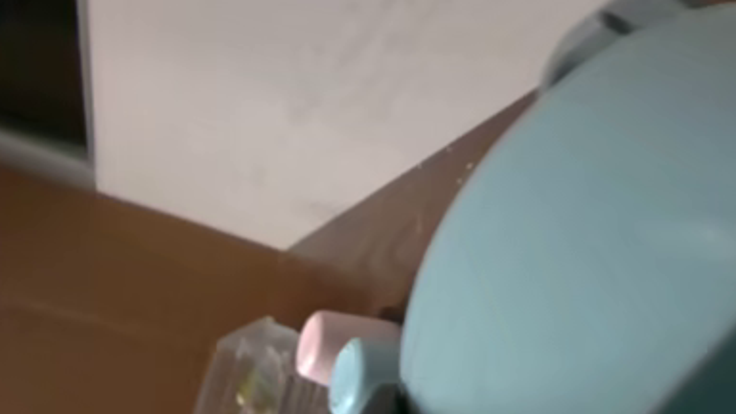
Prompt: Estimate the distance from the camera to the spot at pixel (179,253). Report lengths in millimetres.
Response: 1221 mm.

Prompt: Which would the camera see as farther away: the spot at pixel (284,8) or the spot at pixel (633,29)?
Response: The spot at pixel (284,8).

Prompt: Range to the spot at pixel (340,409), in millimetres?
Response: 427 mm.

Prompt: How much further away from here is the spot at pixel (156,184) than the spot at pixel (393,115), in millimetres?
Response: 457 mm.

